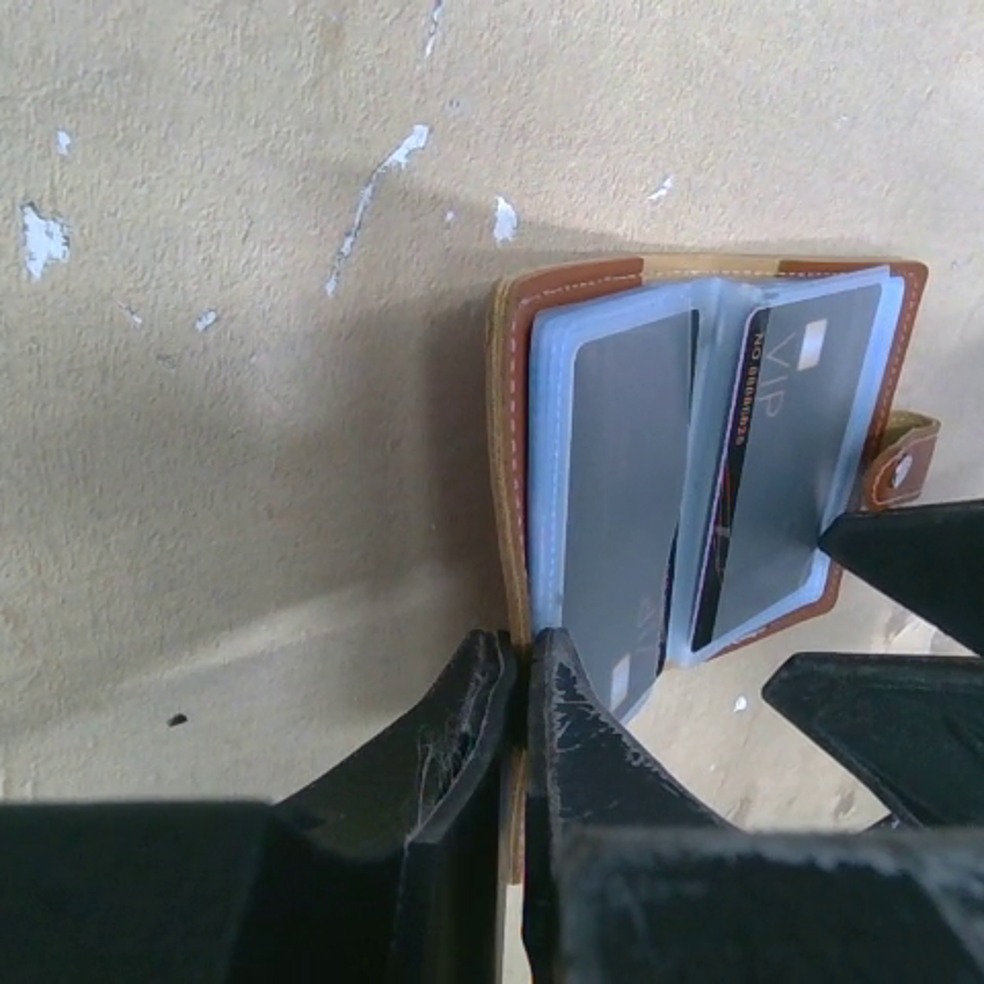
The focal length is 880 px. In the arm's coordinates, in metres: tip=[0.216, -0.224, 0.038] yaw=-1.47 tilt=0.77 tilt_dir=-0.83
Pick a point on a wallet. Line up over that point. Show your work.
Wallet: pixel (663, 357)
Where the gripper would land: (432, 579)
Gap right in the picture ≈ 0.041 m
Gap up in the picture ≈ 0.041 m
Picture right, in the arm's axes = (cos(yaw), sin(yaw)) = (cos(-1.47), sin(-1.47)) = (0.101, -0.995)
Picture up, in the arm's axes = (-sin(yaw), cos(yaw)) = (0.995, 0.101)
Move = gap right × picture right + gap up × picture up = 0.041 × (0.101, -0.995) + 0.041 × (0.995, 0.101) = (0.045, -0.037) m
Target = tip + move = (0.216, -0.224) + (0.045, -0.037) = (0.261, -0.261) m
Length of the move = √(0.045² + (-0.037)²) = 0.058 m
Lined up already (within 0.02 m)? 0.058 ≥ 0.02, so no
